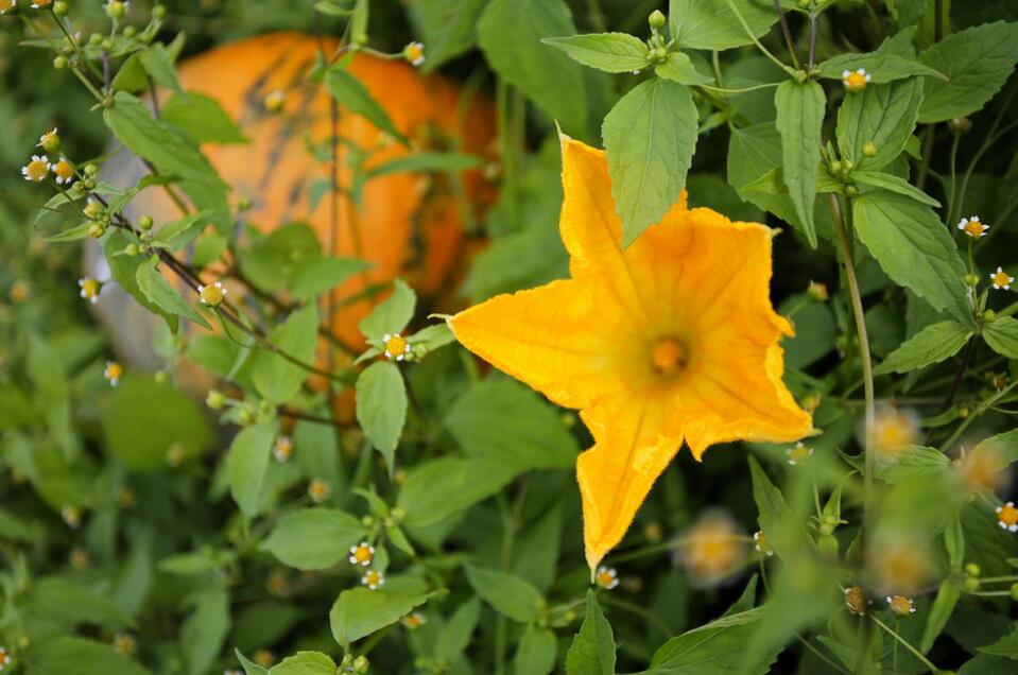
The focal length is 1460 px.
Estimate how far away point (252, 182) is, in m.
0.641
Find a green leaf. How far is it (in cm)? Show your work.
Position in the image: (650, 152)
Endpoints: (631, 243), (662, 80)
Apparent size = √((662 − 631)² + (243 − 80)²) = 166 px
Physical size ≈ 4.6 cm
Distance from the camera = focal length × physical size / apparent size = 1460 × 4.6 / 166 = 40.5 cm
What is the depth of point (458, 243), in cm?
65.2
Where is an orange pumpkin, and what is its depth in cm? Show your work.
Position in the image: (289, 167)
Endpoints: (180, 65), (464, 234)
Apparent size = √((464 − 180)² + (234 − 65)²) = 330 px
Physical size ≈ 14.6 cm
Distance from the camera = focal length × physical size / apparent size = 1460 × 14.6 / 330 = 64.6 cm
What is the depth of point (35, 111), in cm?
74.9
